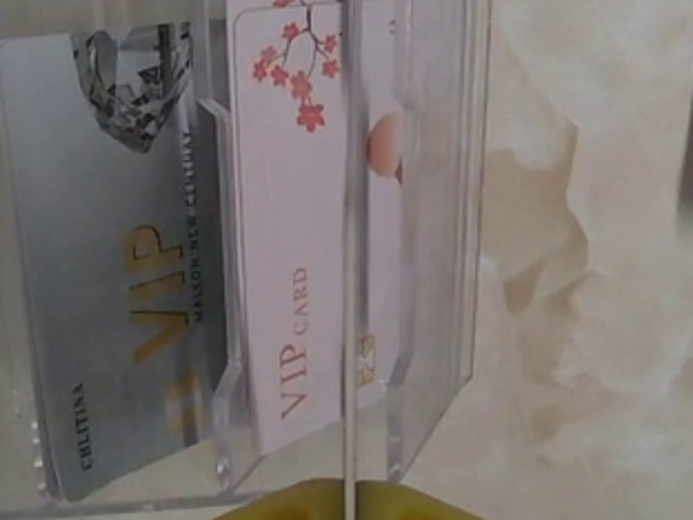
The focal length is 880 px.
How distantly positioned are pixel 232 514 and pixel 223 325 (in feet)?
0.313

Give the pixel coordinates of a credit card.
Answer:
(347, 336)

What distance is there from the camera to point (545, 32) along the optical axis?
0.184 meters

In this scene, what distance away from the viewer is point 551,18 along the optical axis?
18.3cm

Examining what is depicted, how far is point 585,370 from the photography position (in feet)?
0.700

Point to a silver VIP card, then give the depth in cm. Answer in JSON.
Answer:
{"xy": [105, 292], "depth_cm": 15.8}

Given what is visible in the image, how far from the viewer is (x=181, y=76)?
156 millimetres

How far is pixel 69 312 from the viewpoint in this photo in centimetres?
15.5

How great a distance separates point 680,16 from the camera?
0.181 meters

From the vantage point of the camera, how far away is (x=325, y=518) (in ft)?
0.272

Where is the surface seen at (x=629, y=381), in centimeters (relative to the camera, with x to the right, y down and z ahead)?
(6.9, 2.9, 21.4)

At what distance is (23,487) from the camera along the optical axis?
23.5 cm

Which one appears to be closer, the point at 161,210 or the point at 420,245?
the point at 161,210

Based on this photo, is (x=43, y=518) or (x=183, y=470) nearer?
(x=183, y=470)

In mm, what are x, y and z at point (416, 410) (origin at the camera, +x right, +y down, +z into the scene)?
(17, 35, 210)

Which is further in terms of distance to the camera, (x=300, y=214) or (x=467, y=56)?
(x=467, y=56)

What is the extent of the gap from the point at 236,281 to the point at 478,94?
0.070m

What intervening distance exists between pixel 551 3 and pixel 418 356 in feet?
0.272

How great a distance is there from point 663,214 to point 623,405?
0.163 feet

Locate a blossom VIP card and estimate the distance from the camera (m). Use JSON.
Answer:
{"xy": [298, 225], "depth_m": 0.162}
